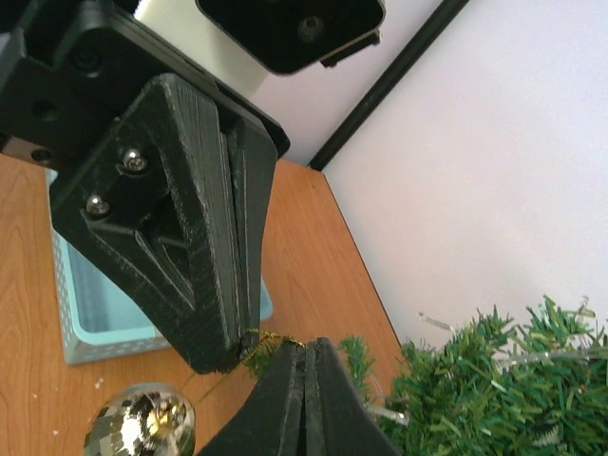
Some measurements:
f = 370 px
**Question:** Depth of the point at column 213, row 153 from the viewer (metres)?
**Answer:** About 0.107 metres.

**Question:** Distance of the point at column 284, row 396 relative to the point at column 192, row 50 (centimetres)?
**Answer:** About 11.5 centimetres.

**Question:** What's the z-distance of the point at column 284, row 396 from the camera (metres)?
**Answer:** About 0.064 metres.

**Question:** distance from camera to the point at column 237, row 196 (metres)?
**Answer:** About 0.115 metres.

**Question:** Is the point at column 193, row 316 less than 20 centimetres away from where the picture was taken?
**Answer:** Yes.

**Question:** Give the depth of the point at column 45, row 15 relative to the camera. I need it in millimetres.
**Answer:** About 96 millimetres.

